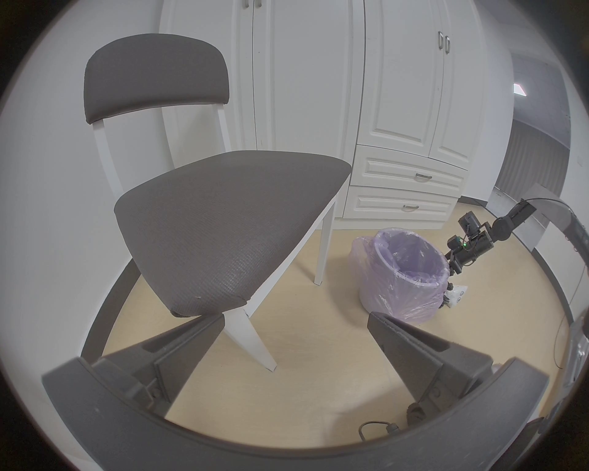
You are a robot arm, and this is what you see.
Looking at this photo, would you say point (x=403, y=129) is nearer to the camera than point (x=412, y=218)? Format: JSON
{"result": true}
Distance of point (x=350, y=125) relative to point (x=289, y=115), in inches? No need to be exact. Format: JSON
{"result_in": 9}
Give me the range from the camera to point (x=416, y=252). Report lengths in inches. No need to be exact. Format: JSON
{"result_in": 17}
